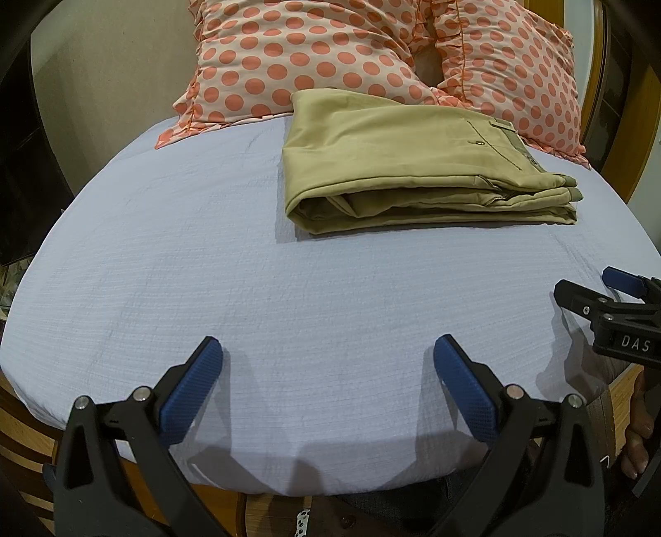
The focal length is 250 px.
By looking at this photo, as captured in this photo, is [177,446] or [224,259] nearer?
[177,446]

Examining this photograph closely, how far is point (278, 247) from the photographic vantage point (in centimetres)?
15.1

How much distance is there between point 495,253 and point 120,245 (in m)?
0.286

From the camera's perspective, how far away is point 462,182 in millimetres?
146

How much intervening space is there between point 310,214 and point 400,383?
0.107 metres

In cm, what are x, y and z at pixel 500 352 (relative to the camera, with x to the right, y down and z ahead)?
(9.0, 4.3, 10.6)

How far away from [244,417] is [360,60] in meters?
0.440

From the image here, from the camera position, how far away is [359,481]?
74mm

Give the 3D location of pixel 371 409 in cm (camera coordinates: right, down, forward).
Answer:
(1.7, 5.8, 9.4)

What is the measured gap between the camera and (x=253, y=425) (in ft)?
0.290

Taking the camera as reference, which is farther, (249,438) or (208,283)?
(208,283)

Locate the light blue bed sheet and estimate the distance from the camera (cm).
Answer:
(248,298), 12.8 cm

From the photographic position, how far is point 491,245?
155 mm

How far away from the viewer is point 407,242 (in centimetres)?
15.4

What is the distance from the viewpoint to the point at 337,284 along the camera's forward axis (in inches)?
5.28

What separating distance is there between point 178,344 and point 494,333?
16.6 cm

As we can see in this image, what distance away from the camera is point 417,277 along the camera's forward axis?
137 millimetres

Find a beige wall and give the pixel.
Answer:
(112, 74)

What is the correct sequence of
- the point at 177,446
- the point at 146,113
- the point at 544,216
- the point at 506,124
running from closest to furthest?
the point at 177,446 < the point at 544,216 < the point at 506,124 < the point at 146,113
